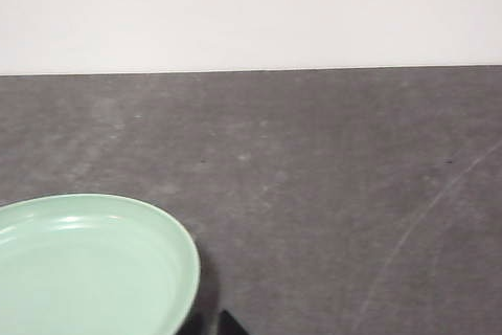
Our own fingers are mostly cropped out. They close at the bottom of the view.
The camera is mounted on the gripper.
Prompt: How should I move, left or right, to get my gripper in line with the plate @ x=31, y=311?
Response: left

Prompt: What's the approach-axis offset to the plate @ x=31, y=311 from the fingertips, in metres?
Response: 0.150

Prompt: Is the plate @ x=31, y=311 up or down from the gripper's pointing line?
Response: down

